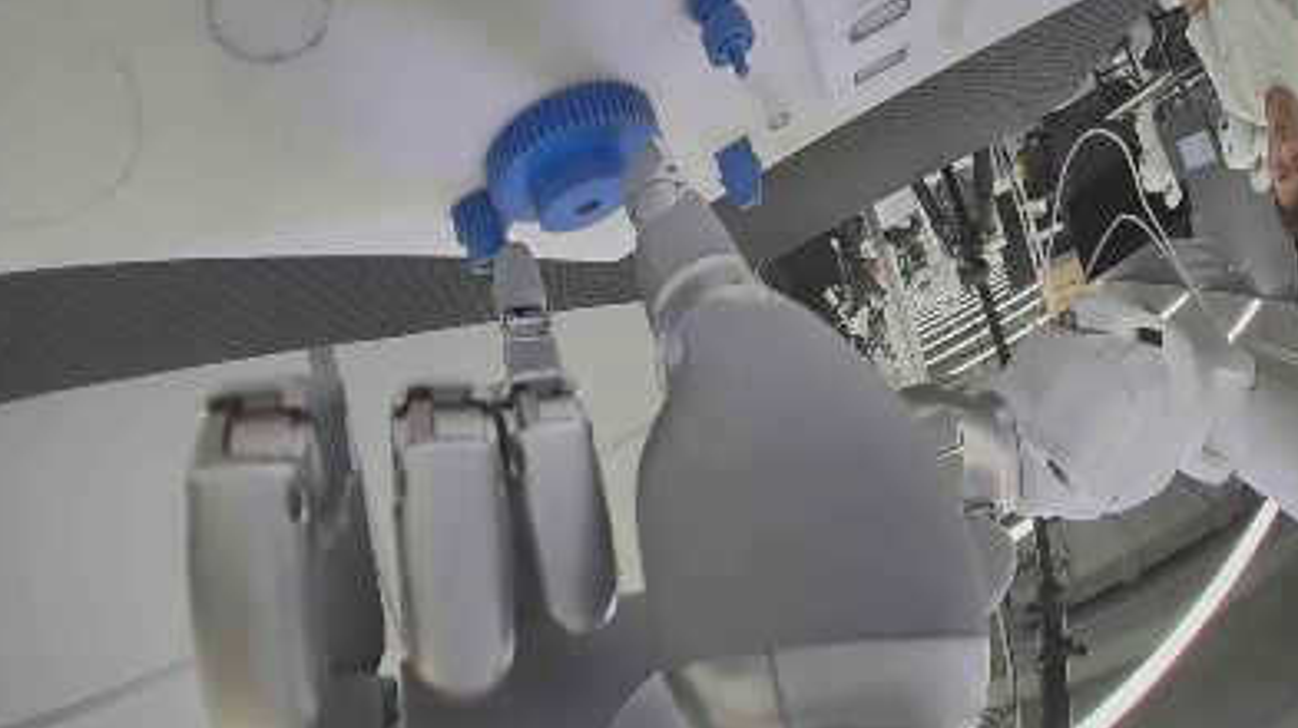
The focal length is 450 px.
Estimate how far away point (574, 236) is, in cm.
24.6
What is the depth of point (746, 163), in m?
0.204
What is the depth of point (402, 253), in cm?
17.7
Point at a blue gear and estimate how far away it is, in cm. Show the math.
Pixel: (561, 163)
Opposite edges: (533, 221), (601, 85)
Size in the image = sqrt((601 - 533)**2 + (221 - 85)**2) = 152 px
Physical size ~ 4.5 cm
Depth = focal length * physical size / size in the image = 450 * 4.5 / 152 = 13.3 cm
